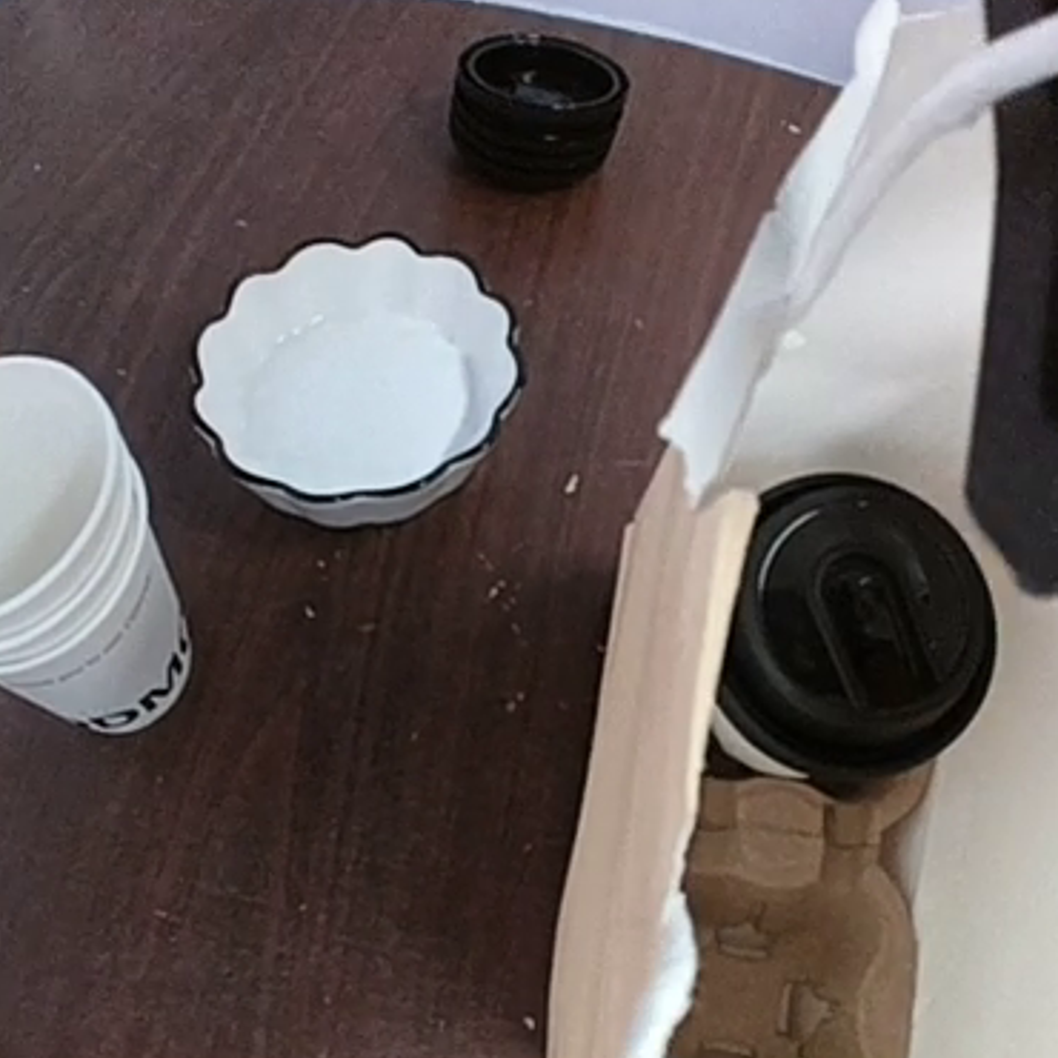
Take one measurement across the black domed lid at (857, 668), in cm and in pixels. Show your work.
True span ≈ 8.1 cm
Edges: (835, 775), (896, 487)
Apparent span = √((896 - 835)² + (775 - 487)²) = 294 px
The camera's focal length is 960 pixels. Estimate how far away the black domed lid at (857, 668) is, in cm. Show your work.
Depth = focal length · true span / apparent span = 960 · 8.1 / 294 = 26.4 cm
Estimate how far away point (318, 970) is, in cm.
32.8
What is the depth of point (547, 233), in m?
0.46
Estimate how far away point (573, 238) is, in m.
0.46
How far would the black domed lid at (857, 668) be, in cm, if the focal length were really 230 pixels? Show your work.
Depth = focal length · true span / apparent span = 230 · 8.1 / 294 = 6.3 cm
